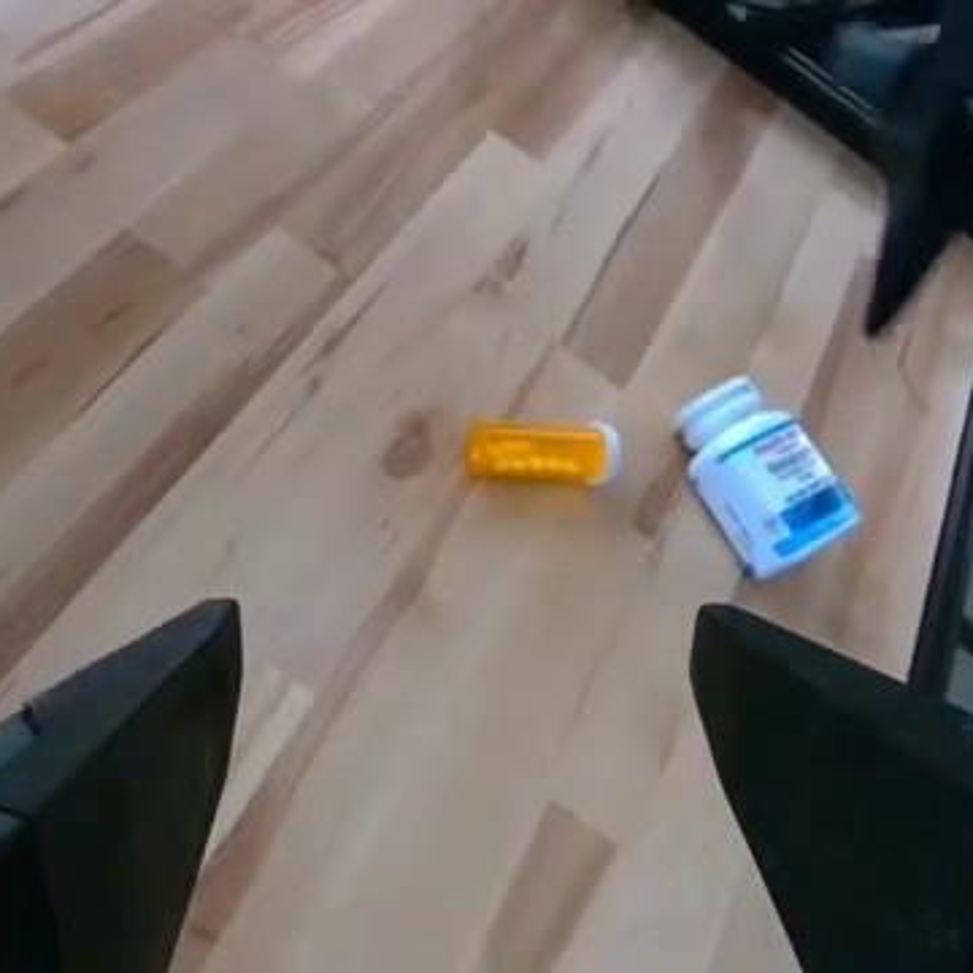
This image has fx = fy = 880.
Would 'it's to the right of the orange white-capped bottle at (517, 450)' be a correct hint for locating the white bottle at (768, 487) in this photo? yes
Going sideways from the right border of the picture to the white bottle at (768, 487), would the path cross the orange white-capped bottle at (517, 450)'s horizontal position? no
